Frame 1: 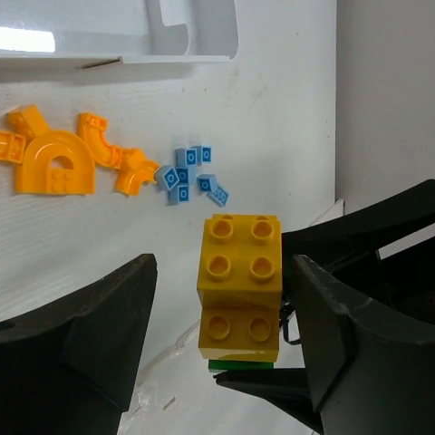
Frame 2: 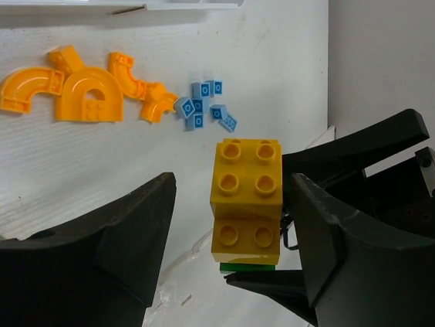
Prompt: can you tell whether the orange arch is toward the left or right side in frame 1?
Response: left

